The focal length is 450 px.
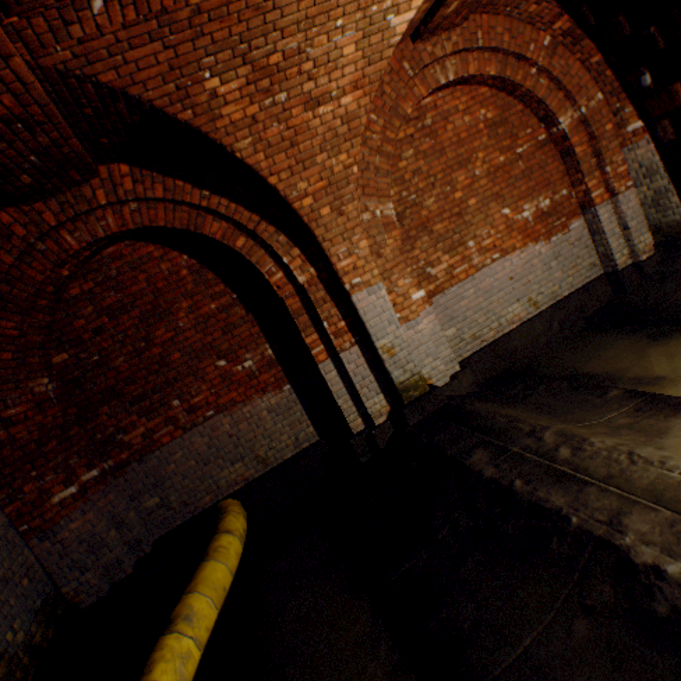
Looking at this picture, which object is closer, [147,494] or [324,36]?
[324,36]

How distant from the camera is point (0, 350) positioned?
4773mm

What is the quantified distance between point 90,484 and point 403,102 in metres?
6.33

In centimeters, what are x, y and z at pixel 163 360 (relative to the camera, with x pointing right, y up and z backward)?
(-234, -27, -583)

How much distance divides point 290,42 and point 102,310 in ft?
12.4

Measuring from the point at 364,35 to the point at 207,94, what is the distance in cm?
166

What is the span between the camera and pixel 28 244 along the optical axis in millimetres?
4703

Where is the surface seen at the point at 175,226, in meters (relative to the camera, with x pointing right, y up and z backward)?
(-1.97, 1.34, -5.27)

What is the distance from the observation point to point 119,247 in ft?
18.5

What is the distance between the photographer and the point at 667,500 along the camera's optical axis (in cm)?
292

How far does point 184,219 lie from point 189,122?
146 centimetres

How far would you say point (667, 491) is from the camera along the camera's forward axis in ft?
9.79

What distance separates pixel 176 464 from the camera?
5.93 m

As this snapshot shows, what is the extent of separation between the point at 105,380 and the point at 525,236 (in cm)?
641

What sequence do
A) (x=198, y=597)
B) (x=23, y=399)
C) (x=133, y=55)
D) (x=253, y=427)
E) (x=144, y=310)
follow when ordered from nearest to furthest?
(x=133, y=55) → (x=198, y=597) → (x=23, y=399) → (x=144, y=310) → (x=253, y=427)

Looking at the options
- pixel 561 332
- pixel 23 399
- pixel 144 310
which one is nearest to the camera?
pixel 23 399

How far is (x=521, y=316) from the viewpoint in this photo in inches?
279

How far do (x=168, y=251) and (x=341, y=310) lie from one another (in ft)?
7.84

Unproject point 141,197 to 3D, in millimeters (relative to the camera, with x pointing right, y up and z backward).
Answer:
(-2253, 1611, -5017)

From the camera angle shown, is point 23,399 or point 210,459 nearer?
point 23,399

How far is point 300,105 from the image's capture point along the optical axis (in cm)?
451

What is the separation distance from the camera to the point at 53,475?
4998 mm
